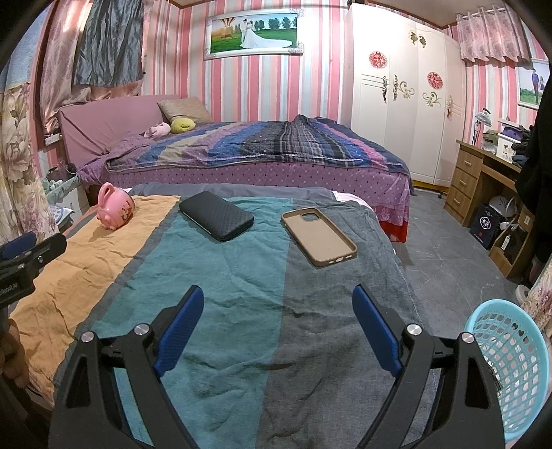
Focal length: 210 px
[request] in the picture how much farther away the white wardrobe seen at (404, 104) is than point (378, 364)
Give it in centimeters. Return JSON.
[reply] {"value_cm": 155.1}
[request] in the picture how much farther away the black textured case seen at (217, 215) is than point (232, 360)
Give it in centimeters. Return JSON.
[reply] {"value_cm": 20.3}
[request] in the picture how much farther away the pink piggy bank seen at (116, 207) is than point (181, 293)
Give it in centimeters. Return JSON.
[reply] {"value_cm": 9.9}
